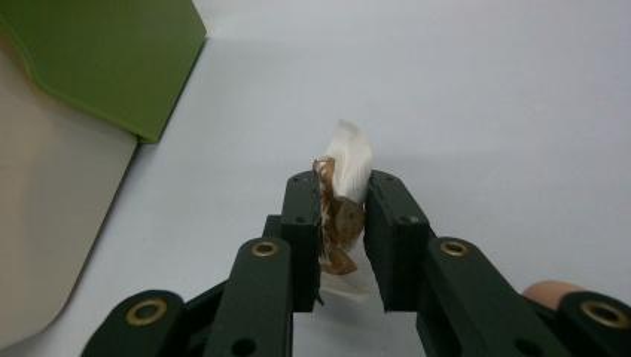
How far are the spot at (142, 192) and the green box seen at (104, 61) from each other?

6.8cm.

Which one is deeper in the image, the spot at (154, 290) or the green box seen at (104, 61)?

The green box seen at (104, 61).

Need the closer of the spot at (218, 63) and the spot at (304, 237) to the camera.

The spot at (304, 237).

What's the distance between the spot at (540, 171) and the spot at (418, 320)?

10.2cm.

